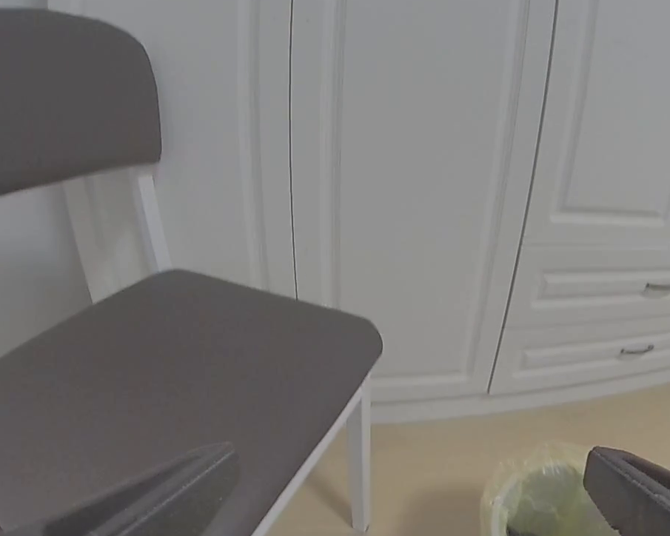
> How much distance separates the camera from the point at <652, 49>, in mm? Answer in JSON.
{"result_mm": 466}
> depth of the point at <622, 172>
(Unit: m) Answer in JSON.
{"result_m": 0.570}
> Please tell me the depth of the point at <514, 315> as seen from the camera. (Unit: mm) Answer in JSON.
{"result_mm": 703}
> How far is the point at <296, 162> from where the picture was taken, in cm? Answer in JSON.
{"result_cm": 58.1}
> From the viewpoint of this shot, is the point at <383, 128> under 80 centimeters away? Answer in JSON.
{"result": true}
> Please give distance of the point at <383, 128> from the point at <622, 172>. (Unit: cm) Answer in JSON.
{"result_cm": 45.8}
